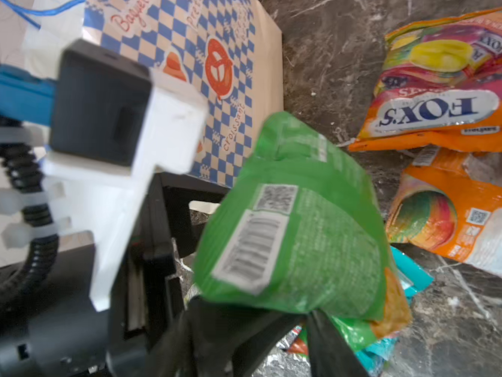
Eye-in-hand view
The forward distance from the fingertips along the approach axis to the orange packet at pixel [447, 90] is 17 cm.
The three-part move needed to put the fingertips on the checkered paper bag at pixel [178, 14] is 6 cm to the left, 11 cm up and 18 cm forward.
In the tool frame, the up-or-down offset from the tool line to the orange packet at pixel [447, 90] is 6 cm up.
Seen from the wrist camera, the orange packet at pixel [447, 90] is offset from the fingertips by 17 cm to the right.
